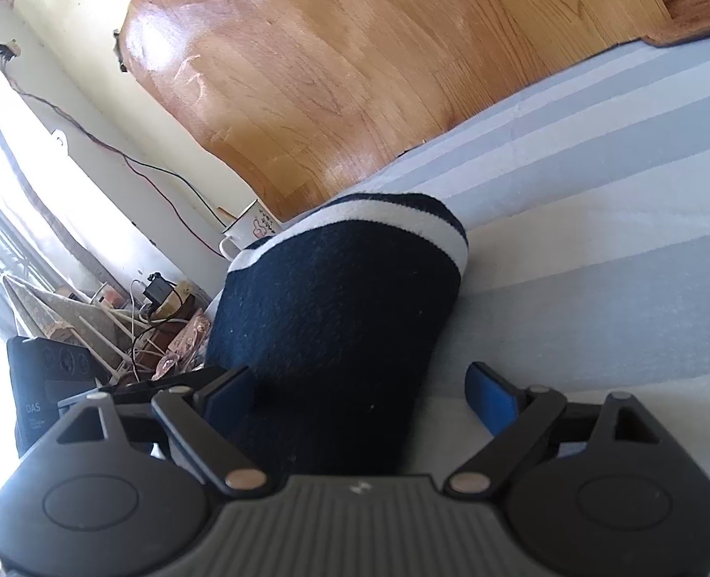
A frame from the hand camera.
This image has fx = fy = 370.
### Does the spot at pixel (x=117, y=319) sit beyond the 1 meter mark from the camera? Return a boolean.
false

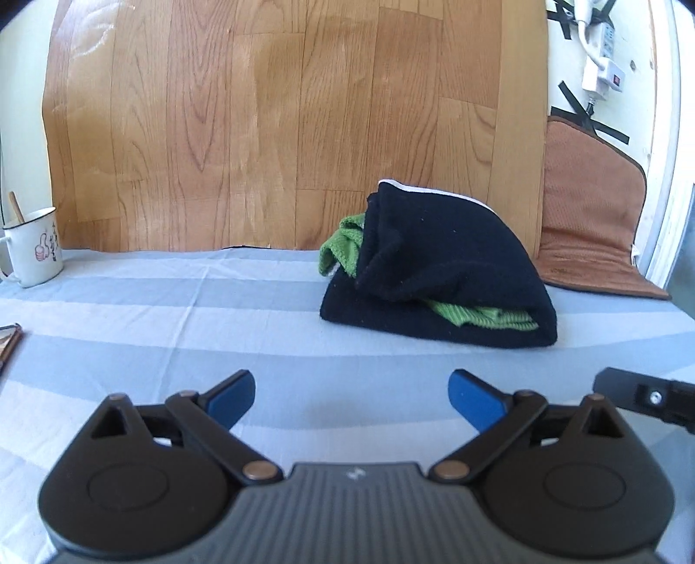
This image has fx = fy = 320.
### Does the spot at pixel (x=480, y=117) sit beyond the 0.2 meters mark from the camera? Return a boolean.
true

